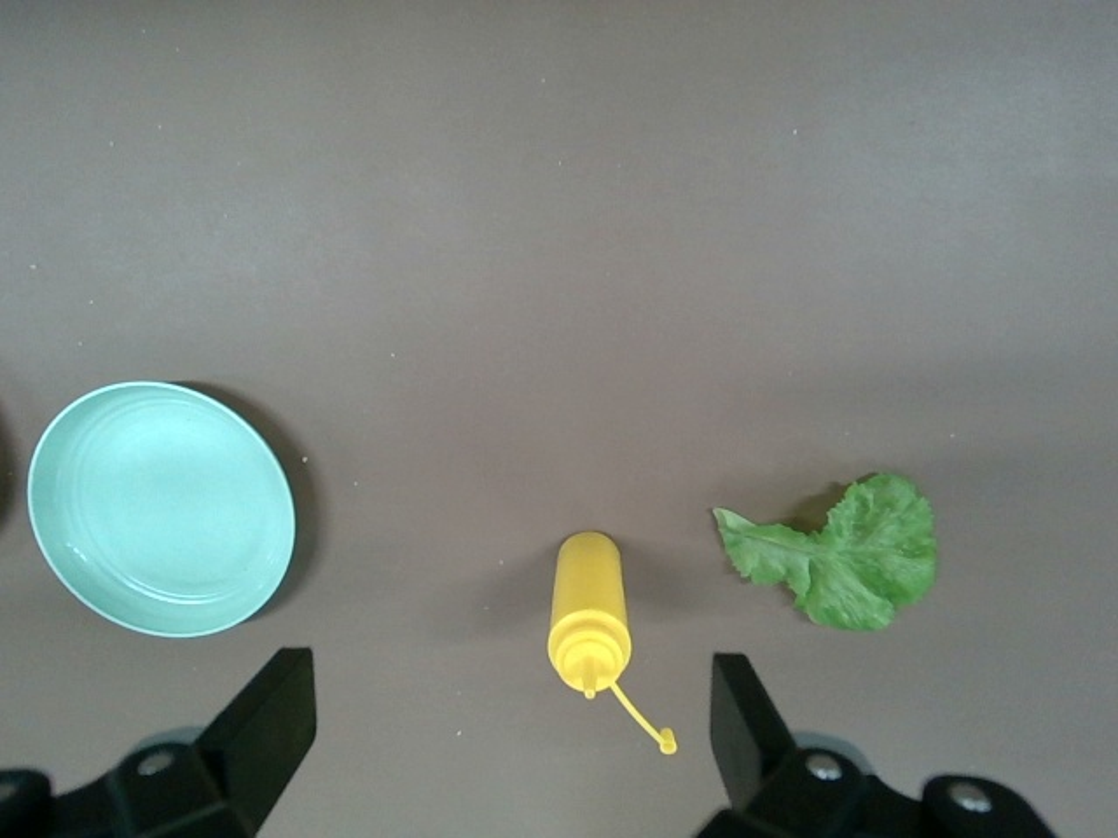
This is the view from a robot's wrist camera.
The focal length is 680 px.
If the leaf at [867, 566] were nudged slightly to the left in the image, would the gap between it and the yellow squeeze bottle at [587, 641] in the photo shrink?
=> yes
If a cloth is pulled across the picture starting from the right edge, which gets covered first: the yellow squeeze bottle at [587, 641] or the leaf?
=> the leaf
